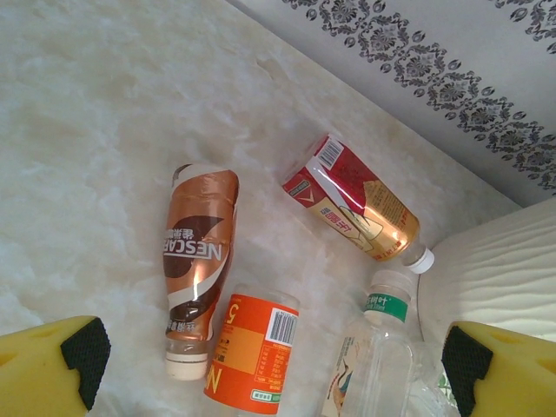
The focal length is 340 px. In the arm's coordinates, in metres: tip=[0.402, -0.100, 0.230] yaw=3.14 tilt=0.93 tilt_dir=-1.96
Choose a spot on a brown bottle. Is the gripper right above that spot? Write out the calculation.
Brown bottle: pixel (201, 216)
Where the gripper would land: (152, 342)
Gap right in the picture ≈ 0.016 m
Gap up in the picture ≈ 0.089 m
Picture right, in the arm's axes = (cos(yaw), sin(yaw)) = (cos(3.14), sin(3.14)) = (-1.000, 0.002)
Picture up, in the arm's axes = (-sin(yaw), cos(yaw)) = (-0.002, -1.000)
Move = gap right * picture right + gap up * picture up = 0.016 * (-1.000, 0.002) + 0.089 * (-0.002, -1.000) = (-0.016, -0.089) m
New position = tip + move = (0.402, -0.100) + (-0.016, -0.089) = (0.386, -0.189) m
Distance to move = sqrt((-0.016)^2 + (-0.089)^2) = 0.090 m
Lined up (within 0.02 m)? 0.090 >= 0.02, so no
